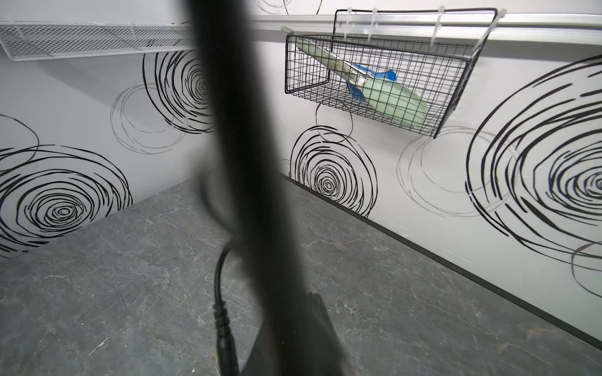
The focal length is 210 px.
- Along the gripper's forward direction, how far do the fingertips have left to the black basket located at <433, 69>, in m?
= 0.349
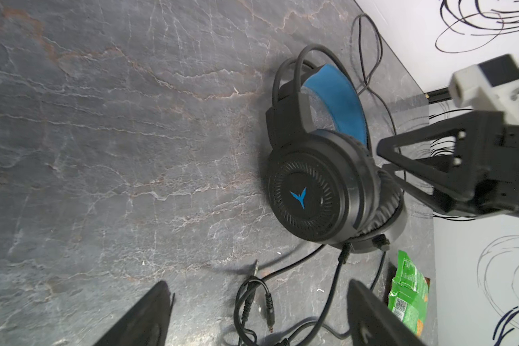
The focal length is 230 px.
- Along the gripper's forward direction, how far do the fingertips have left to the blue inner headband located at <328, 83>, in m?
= 0.238
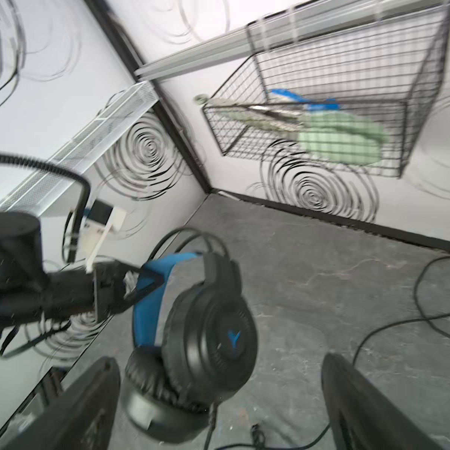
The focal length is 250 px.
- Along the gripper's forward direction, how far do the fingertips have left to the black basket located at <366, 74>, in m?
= 0.346
